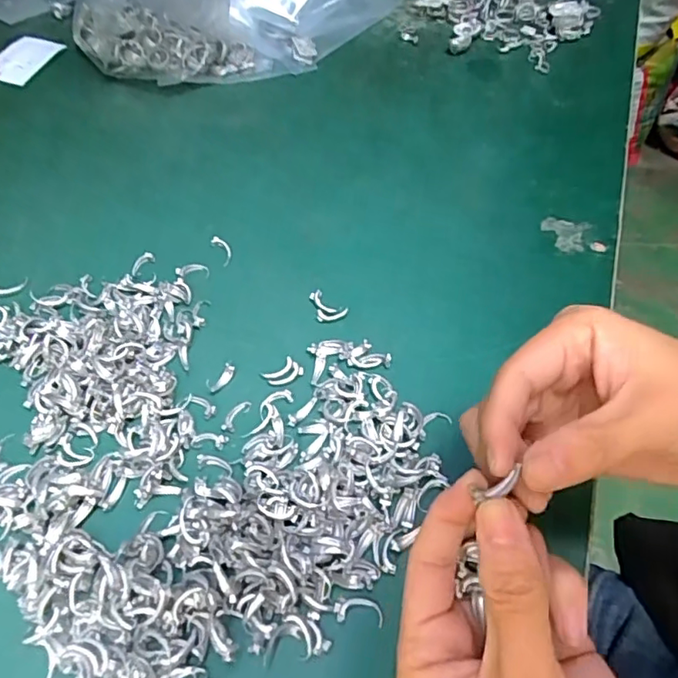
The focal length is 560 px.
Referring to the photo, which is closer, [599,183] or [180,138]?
[599,183]

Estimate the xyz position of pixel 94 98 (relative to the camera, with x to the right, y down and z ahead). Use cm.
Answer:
(-22.4, -22.0, 50.0)

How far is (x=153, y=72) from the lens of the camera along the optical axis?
509 millimetres

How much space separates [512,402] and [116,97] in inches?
18.47

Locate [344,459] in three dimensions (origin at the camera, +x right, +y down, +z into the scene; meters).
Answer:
(0.003, 0.064, 0.306)

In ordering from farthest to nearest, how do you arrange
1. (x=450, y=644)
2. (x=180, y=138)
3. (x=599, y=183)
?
1. (x=180, y=138)
2. (x=599, y=183)
3. (x=450, y=644)

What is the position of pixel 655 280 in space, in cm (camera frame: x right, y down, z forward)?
(75.7, -14.3, 136.4)

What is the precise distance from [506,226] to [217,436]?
0.250 metres

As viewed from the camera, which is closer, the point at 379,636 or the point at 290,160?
the point at 379,636

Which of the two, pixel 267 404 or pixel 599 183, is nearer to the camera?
pixel 267 404

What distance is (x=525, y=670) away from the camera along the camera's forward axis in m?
0.163

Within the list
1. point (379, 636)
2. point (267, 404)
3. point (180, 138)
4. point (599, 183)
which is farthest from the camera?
point (180, 138)

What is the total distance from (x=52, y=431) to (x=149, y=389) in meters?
0.057

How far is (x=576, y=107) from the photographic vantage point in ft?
1.577

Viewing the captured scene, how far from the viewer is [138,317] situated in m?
0.353

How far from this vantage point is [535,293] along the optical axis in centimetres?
37.1

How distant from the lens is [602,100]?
0.488 metres

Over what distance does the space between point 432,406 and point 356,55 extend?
0.384 m

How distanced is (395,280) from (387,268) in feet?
0.036

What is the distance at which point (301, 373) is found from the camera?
33.7 centimetres

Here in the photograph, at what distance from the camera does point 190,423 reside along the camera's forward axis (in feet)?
1.044

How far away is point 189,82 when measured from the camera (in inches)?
19.76

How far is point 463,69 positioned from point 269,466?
0.410 meters
